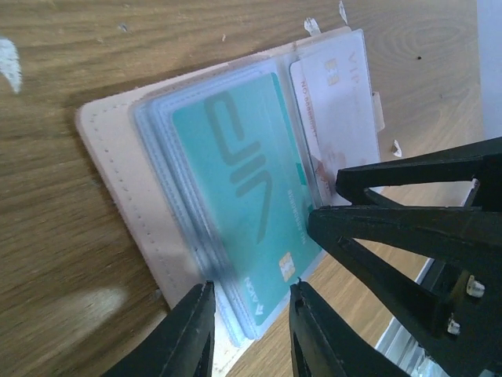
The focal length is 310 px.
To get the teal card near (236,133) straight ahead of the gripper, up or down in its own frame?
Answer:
up
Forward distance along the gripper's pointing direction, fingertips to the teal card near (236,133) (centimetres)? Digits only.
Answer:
3.5
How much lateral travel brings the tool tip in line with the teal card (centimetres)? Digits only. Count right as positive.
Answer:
-0.5
